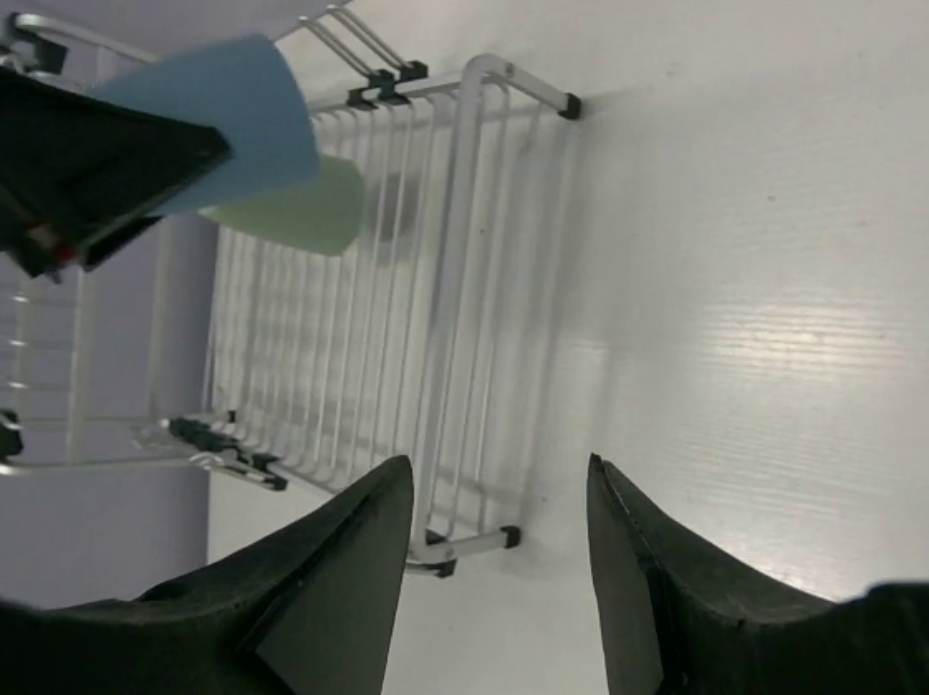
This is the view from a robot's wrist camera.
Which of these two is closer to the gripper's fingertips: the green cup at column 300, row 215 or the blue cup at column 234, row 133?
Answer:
blue cup
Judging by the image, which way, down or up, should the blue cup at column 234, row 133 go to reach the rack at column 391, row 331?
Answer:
down
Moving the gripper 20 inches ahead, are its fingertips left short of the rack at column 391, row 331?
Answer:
no
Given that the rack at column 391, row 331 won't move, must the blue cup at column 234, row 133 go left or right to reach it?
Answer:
right
